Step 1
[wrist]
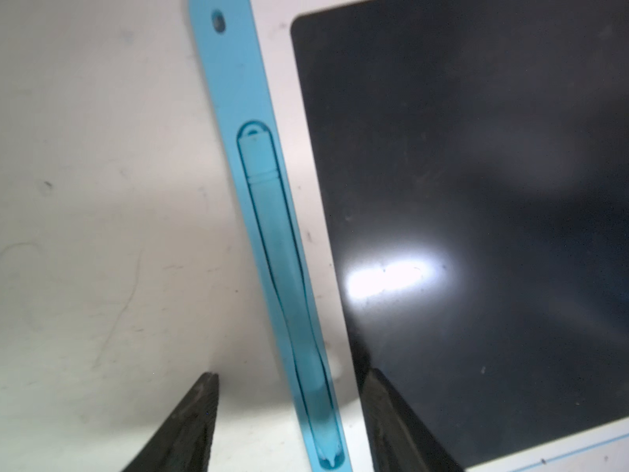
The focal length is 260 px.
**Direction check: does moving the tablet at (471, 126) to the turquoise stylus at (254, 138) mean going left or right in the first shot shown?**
left

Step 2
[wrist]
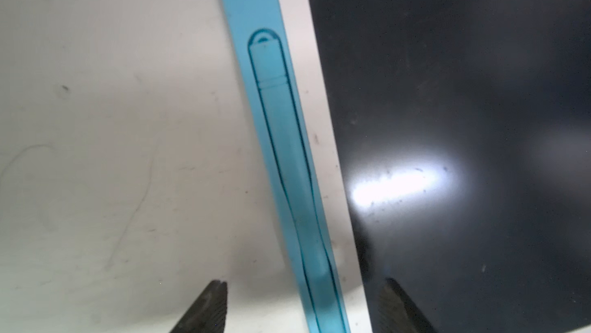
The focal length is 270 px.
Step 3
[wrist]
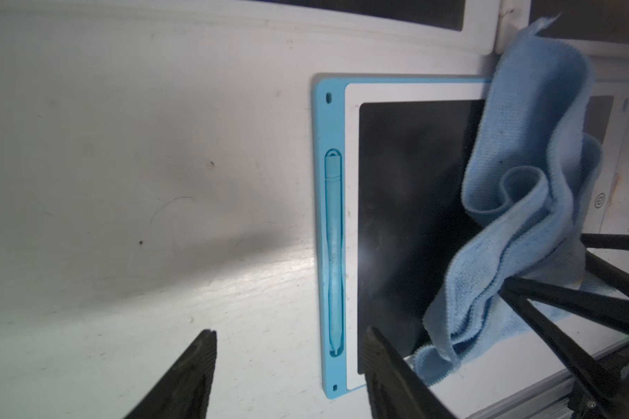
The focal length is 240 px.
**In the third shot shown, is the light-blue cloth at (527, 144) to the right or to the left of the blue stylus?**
right

